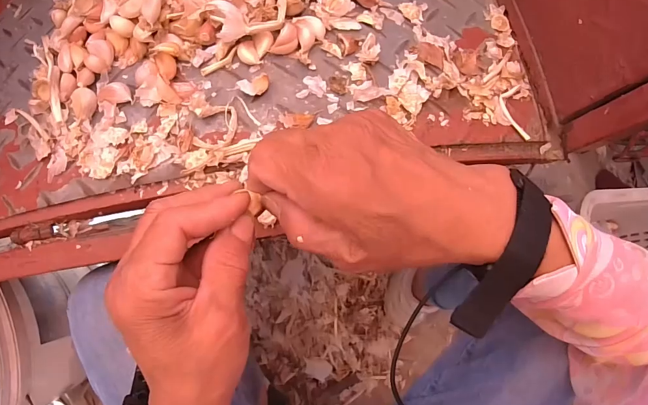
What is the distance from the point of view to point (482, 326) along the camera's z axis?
7.39 inches

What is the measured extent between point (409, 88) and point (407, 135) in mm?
148

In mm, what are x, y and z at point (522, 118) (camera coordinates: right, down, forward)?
(186, -84, 339)

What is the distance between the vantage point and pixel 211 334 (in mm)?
161

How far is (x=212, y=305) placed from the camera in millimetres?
167

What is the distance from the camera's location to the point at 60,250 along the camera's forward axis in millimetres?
273

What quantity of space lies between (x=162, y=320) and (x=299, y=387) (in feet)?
1.775

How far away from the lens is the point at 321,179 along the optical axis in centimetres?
16.7

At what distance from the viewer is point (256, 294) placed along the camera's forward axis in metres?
0.648

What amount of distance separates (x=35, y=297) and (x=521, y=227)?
22.22 inches

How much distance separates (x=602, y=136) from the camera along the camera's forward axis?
264mm

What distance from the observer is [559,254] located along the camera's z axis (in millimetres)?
180

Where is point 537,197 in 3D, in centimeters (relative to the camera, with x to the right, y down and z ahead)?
(10.8, -0.6, 18.4)

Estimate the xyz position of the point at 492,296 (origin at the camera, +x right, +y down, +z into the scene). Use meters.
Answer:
(0.085, 0.043, 0.183)

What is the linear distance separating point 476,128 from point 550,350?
7.57 inches

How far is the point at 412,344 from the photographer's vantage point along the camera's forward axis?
0.685m
